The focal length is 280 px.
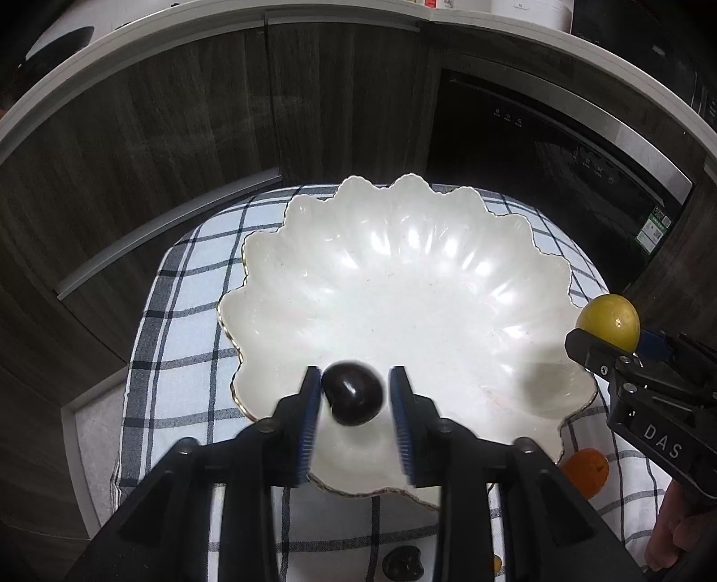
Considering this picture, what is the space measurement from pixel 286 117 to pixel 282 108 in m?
0.02

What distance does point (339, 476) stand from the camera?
0.377ft

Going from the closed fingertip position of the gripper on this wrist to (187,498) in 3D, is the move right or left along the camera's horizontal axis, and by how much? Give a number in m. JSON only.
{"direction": "left", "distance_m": 0.040}

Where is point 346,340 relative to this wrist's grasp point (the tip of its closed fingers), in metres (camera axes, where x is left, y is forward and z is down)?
(0.006, 0.089, -0.007)

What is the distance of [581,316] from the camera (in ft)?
0.40

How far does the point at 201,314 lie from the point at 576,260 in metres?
0.47

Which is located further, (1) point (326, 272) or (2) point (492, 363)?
(1) point (326, 272)

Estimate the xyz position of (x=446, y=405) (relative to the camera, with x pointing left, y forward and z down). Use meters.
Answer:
(-0.069, 0.187, 0.075)

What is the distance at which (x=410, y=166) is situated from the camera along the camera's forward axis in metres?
0.70

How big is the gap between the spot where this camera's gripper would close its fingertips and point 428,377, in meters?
0.09

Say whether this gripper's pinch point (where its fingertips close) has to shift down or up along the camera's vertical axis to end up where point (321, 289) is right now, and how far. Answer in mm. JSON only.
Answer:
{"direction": "up", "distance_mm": 49}

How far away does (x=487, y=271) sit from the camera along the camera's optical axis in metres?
0.25

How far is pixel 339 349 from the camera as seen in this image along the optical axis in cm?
21.4

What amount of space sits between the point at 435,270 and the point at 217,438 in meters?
0.25

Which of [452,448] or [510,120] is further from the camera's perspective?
[510,120]

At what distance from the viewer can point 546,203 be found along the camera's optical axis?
43.8 centimetres

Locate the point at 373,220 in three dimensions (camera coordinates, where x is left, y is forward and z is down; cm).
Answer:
(-2.0, 26.3, -8.4)

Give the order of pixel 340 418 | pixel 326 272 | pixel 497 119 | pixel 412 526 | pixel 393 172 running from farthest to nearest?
pixel 393 172 → pixel 497 119 → pixel 326 272 → pixel 412 526 → pixel 340 418

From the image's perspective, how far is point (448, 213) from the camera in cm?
26.1

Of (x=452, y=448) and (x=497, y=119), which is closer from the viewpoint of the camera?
(x=452, y=448)

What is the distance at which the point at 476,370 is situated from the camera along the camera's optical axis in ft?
0.67

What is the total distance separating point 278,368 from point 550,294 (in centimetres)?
23.7

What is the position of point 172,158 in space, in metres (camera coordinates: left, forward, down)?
(0.320, 0.355, -0.258)

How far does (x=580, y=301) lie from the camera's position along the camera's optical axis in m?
0.25

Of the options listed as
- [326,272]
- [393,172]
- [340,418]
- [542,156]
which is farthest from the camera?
[393,172]

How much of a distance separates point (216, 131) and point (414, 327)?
0.46m

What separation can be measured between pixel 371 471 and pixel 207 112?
53.3 cm
